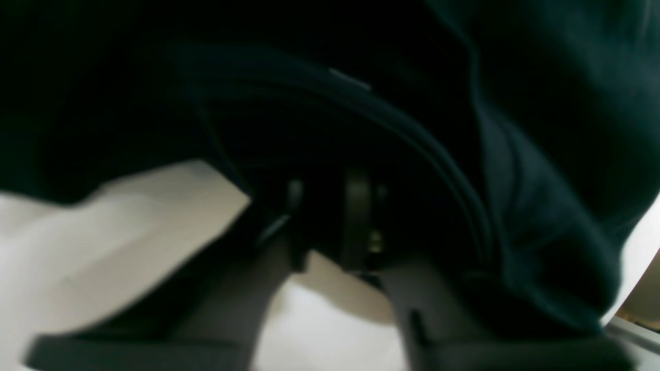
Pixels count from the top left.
Depth-wise, of pixel x=98, y=220 and pixel x=316, y=325, the nearer is pixel x=98, y=220.
Seen from the camera, pixel x=148, y=245 lies at a depth of 4 inches.
The distance of pixel x=55, y=309 from pixel x=56, y=230 is about 1 inch.
The distance from the camera to pixel x=56, y=230 is 4 inches.
Pixel x=59, y=262 has a depth from the camera of 4 inches.
